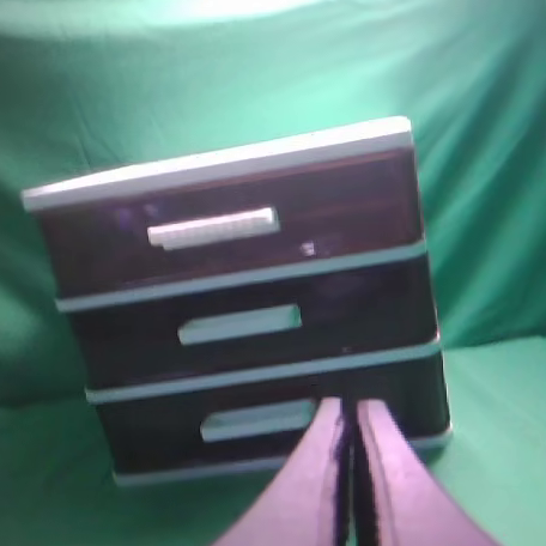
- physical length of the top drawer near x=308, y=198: 31.4 cm
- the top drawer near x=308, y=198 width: 9.9 cm
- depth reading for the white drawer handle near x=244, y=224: 48.0 cm
